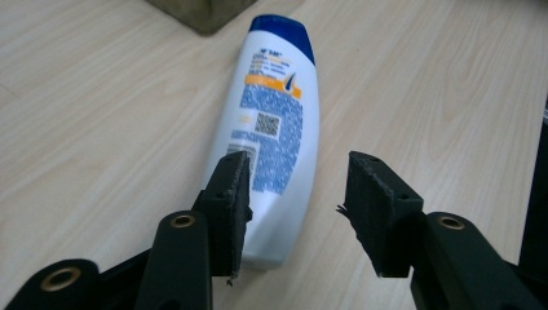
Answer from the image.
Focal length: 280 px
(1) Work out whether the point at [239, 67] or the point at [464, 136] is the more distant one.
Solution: The point at [464, 136]
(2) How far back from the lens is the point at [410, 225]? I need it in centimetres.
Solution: 7.2 centimetres
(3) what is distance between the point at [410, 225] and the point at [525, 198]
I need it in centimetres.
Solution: 18.7 centimetres
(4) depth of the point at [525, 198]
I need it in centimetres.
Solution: 19.4 centimetres
